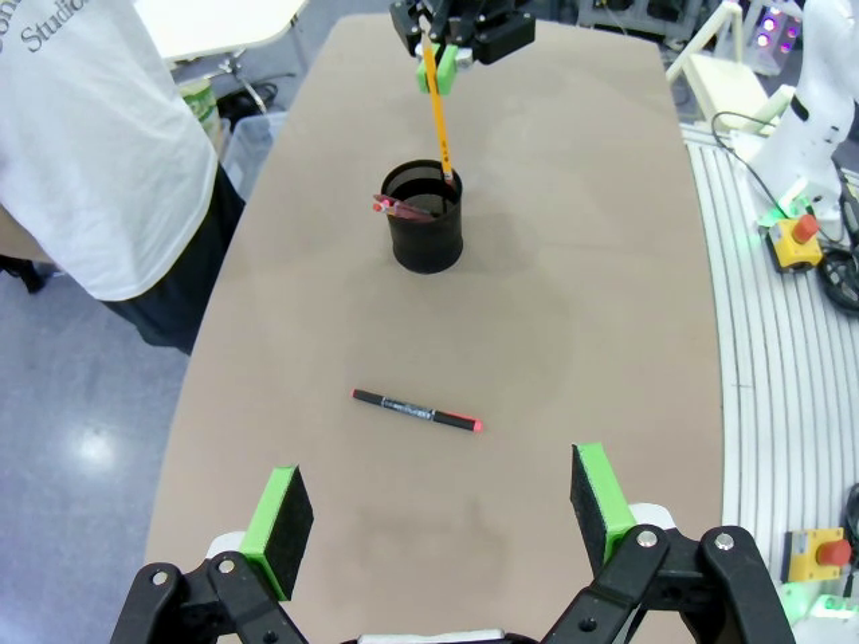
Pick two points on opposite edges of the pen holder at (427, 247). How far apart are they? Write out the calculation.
Actual size ≈ 12.5 cm
Edges: (422, 160), (422, 273)
Size in the image = 273 - 160 = 113 px
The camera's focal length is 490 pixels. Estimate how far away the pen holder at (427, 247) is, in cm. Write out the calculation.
Distance from the camera = focal length * actual size / size in the image = 490 * 12.5 / 113 = 54.2 cm
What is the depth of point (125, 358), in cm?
157.7
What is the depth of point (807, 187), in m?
0.642
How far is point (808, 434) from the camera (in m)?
0.567
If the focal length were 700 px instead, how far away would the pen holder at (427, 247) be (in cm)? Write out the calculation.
Distance from the camera = focal length * actual size / size in the image = 700 * 12.5 / 113 = 77.4 cm
